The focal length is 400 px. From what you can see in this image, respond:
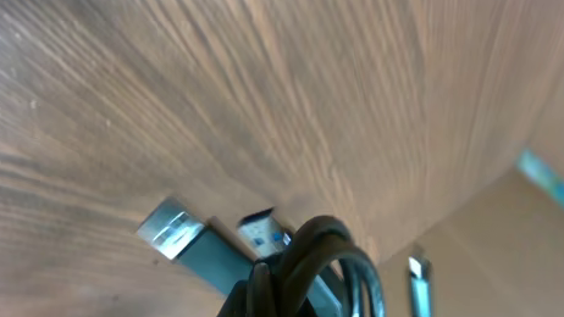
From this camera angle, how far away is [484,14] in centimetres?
37.7

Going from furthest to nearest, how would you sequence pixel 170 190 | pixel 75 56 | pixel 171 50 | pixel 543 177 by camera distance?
pixel 543 177 > pixel 170 190 > pixel 171 50 > pixel 75 56

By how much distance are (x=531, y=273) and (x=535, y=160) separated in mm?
235

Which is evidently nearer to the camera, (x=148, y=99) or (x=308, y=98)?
(x=148, y=99)

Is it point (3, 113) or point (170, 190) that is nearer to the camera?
point (3, 113)

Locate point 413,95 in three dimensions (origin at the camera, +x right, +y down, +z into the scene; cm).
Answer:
(13.7, -6.6, 41.8)

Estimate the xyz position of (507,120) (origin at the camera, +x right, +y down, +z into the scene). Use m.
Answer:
(0.361, -0.062, 0.638)

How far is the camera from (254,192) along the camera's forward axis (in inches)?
15.24

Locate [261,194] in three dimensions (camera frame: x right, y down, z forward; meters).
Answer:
(-0.020, 0.036, 0.400)

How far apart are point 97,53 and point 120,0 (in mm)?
31

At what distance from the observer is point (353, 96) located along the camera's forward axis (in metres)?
0.360

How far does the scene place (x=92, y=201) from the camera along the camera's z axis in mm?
280

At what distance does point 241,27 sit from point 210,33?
2.0 centimetres

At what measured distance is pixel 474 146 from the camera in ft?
2.119

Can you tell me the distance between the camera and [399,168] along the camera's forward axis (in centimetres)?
54.6

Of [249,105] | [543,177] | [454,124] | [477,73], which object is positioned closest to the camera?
[249,105]

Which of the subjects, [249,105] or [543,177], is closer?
[249,105]

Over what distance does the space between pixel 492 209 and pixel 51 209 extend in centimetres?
88.0

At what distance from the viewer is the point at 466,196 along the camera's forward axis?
87.1 centimetres

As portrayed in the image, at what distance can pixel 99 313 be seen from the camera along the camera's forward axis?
398 mm

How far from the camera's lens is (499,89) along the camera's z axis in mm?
530

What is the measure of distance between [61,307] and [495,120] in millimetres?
614

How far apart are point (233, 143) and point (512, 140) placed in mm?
628
